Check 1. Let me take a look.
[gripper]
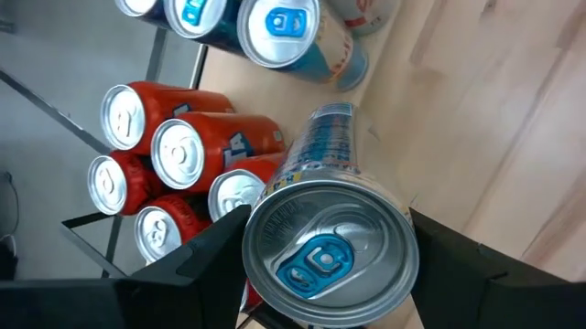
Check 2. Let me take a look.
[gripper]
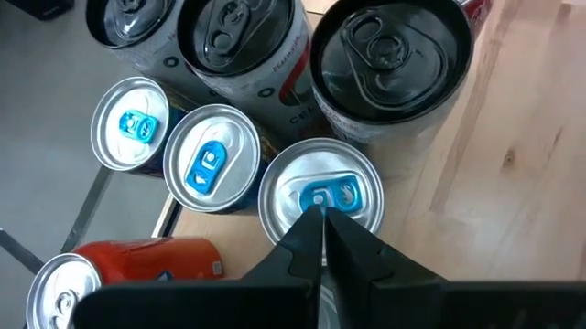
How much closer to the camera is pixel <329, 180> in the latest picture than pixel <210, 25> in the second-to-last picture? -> 0.068 metres
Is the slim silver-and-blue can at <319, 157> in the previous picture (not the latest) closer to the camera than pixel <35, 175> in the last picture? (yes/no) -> Yes
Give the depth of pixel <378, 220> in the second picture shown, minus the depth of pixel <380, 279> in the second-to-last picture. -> 0.024 metres
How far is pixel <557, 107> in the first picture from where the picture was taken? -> 0.256 metres
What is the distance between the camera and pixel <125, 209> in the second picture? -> 1.393 metres
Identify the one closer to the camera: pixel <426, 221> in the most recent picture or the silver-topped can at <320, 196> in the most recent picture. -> The silver-topped can at <320, 196> in the most recent picture
